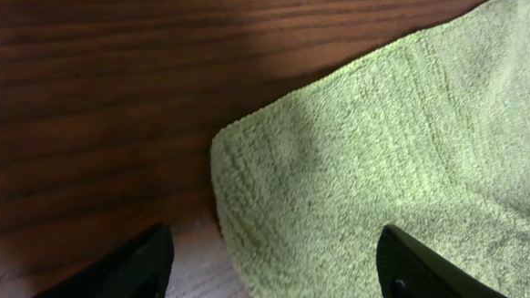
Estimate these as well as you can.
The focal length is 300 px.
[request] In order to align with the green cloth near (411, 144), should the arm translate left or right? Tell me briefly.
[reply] It's right for the green cloth near (411, 144).
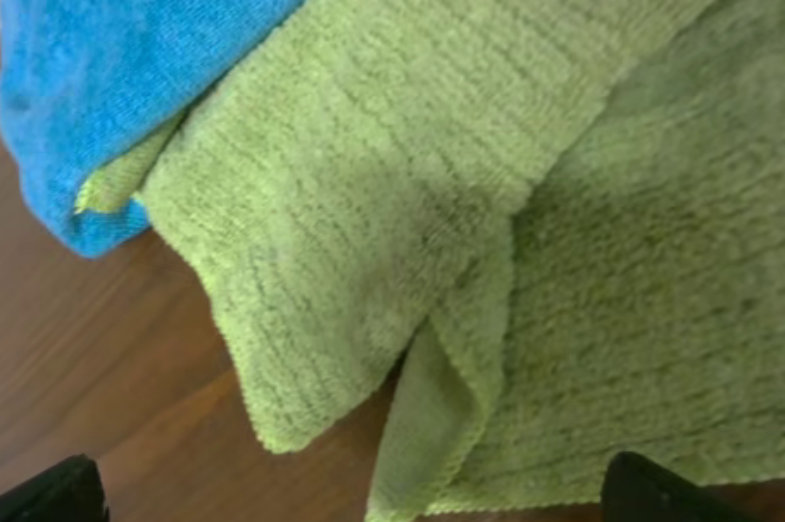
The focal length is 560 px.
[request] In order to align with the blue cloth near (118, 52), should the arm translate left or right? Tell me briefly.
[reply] It's left for the blue cloth near (118, 52).
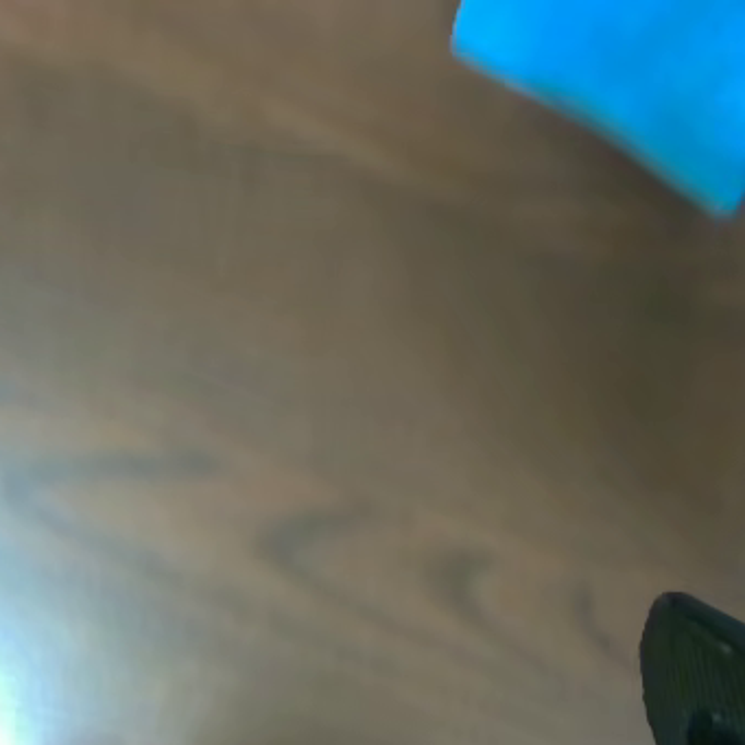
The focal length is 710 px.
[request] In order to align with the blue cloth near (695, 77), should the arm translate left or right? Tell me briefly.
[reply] It's right for the blue cloth near (695, 77).
